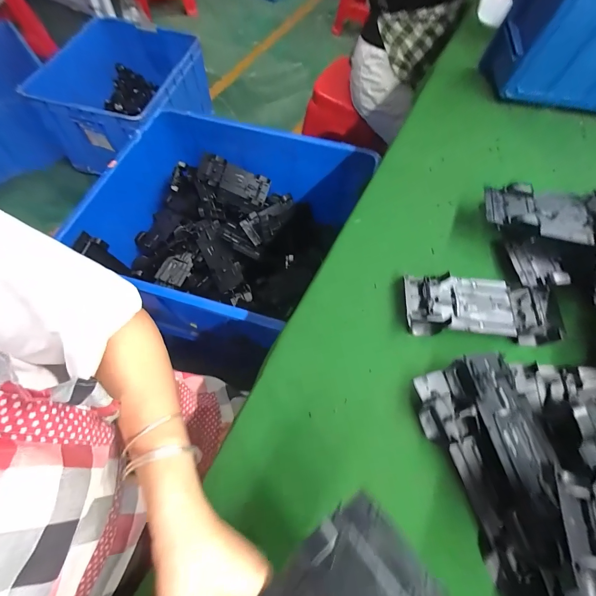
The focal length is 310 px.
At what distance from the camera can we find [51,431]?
0.203 metres

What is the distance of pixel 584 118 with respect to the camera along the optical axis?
56.1cm

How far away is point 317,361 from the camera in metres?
0.345

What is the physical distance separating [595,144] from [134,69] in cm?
197.4

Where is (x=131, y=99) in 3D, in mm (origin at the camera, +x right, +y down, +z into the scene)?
(-866, -1032, 1615)

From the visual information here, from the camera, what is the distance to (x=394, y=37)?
0.795 meters

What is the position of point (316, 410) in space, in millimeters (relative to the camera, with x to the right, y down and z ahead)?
(19, 116, 322)

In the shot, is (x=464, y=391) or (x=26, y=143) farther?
(x=26, y=143)

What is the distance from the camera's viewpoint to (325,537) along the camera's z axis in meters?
0.189

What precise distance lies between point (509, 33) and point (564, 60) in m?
0.106

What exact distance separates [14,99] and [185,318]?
1269 millimetres

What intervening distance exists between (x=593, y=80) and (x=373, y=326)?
574mm

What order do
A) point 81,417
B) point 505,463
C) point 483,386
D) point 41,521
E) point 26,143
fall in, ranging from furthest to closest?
point 26,143 → point 483,386 → point 505,463 → point 81,417 → point 41,521

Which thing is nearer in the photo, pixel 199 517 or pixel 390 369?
pixel 199 517

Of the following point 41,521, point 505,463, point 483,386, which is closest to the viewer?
point 41,521

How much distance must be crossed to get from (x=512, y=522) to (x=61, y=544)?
13.51 inches

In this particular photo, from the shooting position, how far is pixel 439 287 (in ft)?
1.230

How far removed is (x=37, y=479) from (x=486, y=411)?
0.356 metres

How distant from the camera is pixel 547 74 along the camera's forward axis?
1.672ft

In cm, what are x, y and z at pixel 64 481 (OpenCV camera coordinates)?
(-15.1, 11.9, 20.1)

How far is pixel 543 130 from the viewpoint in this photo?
548mm

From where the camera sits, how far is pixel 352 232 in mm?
411
